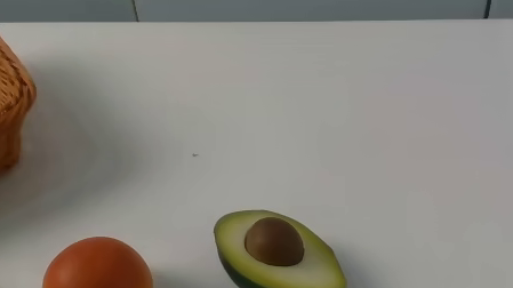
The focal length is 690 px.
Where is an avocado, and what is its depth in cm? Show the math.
Position in the image: (274, 257)
Edges: (214, 237), (346, 281)
Apparent size = sqrt((346 - 214)^2 + (281 - 237)^2) = 139 px
Actual size: about 8.6 cm
Distance from the camera = focal length * actual size / apparent size = 690 * 8.6 / 139 = 42.7 cm
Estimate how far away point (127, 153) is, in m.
0.562
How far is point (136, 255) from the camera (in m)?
0.432
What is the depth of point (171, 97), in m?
0.605
